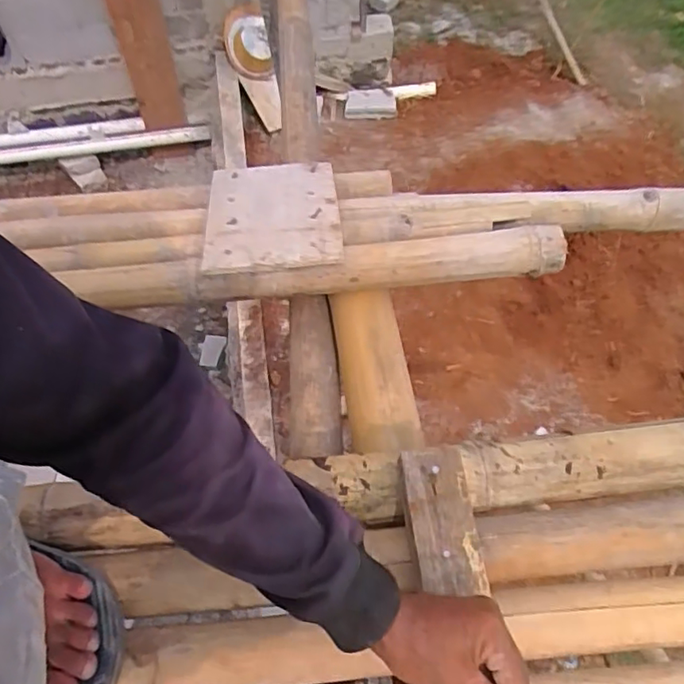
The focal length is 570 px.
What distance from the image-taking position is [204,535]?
361 millimetres

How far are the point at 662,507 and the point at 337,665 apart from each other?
1.154ft

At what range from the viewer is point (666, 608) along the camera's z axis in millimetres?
527

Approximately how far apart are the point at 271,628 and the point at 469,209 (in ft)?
1.81

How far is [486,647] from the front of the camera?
38.4 cm

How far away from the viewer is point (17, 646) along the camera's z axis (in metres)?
0.18

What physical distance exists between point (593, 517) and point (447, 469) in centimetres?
16.0

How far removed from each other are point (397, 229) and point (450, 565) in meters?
0.43

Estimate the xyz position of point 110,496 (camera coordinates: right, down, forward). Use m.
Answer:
(-0.149, 0.099, 0.355)

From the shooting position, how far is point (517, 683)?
0.38m

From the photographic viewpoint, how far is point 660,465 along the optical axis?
1.943ft

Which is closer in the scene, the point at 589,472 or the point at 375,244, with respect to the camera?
the point at 589,472

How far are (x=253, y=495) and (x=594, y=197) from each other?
68.9 cm

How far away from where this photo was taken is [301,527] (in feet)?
1.27

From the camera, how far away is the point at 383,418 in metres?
0.67

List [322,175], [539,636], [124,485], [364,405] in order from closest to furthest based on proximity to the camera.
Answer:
[124,485] → [539,636] → [364,405] → [322,175]

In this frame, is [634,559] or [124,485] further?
[634,559]

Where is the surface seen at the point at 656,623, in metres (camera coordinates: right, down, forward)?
(0.278, 0.250, 0.521)

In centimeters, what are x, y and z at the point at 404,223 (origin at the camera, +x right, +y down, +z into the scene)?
(7.8, -15.1, 75.3)

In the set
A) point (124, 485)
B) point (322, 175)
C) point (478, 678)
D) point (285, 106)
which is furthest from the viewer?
point (285, 106)

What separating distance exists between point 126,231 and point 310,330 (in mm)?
301

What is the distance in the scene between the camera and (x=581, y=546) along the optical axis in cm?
54.1

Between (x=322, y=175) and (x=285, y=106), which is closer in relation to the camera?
(x=322, y=175)
